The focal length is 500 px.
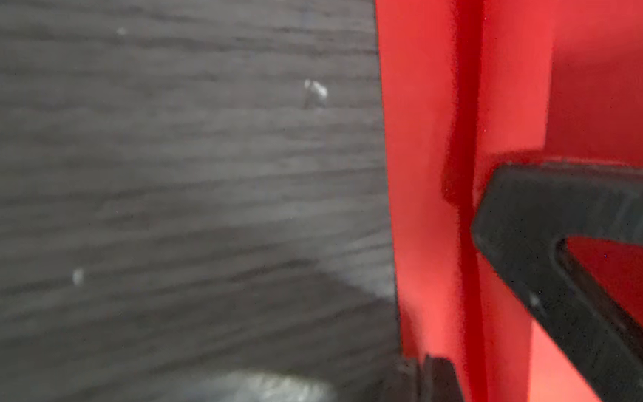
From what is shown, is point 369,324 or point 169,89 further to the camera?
point 369,324

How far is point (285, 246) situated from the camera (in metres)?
0.075

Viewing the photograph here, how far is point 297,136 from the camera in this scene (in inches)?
2.81

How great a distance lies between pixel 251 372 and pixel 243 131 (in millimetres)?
32

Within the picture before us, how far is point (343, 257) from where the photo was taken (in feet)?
0.261

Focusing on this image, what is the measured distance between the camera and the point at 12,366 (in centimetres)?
6.5

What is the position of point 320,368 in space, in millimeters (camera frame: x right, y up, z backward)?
(1, -23, -83)

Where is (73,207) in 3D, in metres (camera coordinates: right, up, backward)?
(-0.027, 0.000, -0.063)

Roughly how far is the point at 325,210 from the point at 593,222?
0.039 meters

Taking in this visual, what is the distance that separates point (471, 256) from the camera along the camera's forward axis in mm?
90

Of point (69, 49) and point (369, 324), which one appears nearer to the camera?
point (69, 49)

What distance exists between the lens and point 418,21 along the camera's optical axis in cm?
7.5

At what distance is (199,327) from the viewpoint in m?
0.072

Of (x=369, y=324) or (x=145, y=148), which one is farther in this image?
(x=369, y=324)

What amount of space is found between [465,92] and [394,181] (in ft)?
0.064

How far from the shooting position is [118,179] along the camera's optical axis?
0.064 metres

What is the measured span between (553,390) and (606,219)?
0.037 metres

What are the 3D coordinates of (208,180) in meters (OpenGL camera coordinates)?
(-0.014, 0.003, -0.068)

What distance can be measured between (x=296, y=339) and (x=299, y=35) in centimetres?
4.2

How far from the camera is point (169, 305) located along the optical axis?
7.0 centimetres

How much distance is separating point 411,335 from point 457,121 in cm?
3.5
